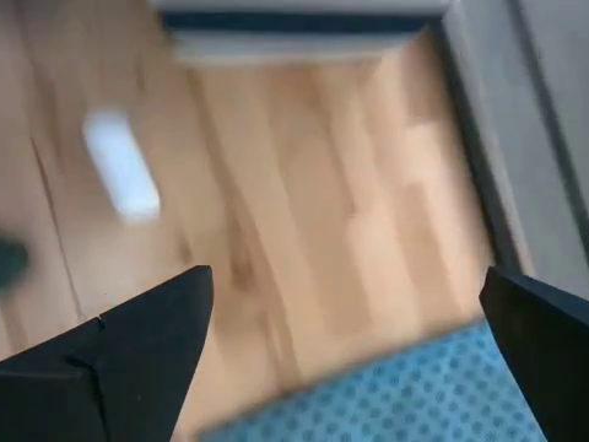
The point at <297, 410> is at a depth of 12.7 inches.
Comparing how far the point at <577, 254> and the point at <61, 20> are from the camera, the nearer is the point at <61, 20>.
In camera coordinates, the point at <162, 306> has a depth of 3.2 inches.
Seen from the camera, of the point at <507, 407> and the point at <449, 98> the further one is the point at <449, 98>.
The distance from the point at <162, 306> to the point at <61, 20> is 13.6 inches.
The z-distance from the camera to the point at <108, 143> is 12.3 inches.
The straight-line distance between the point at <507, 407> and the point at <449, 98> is 11.6 inches.
